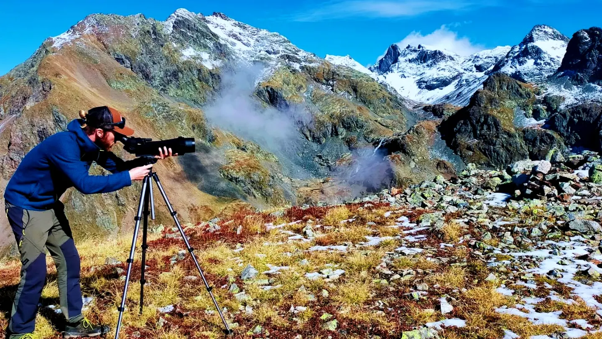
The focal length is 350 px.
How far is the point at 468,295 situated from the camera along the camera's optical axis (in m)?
6.98

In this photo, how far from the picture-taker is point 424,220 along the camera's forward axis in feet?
40.6

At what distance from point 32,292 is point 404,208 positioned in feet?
41.0

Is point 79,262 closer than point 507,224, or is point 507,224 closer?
point 79,262

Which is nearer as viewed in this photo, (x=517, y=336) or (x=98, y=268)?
(x=517, y=336)

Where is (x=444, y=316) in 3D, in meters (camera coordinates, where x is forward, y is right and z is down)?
(6.39, 2.63, 2.70)

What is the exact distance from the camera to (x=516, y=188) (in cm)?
1548

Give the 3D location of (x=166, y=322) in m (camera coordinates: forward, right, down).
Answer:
(6.42, -2.48, 2.82)

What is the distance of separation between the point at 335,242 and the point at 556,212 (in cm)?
765

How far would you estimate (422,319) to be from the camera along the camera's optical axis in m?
6.25

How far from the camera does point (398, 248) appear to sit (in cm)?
1011

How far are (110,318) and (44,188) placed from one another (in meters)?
2.72

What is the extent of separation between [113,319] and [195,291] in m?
1.65

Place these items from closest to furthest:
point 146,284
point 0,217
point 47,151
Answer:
point 47,151
point 146,284
point 0,217

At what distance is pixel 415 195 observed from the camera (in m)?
16.2

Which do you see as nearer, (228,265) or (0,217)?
(228,265)

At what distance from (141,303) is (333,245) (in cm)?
579

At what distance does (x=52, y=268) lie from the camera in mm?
9883

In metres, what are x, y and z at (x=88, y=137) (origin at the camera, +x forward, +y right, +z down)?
(5.57, -3.40, -0.51)

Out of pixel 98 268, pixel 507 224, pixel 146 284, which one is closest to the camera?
pixel 146 284

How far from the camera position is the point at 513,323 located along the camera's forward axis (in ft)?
19.5

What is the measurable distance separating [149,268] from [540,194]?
14.5 m

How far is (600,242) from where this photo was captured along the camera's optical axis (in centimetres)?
923
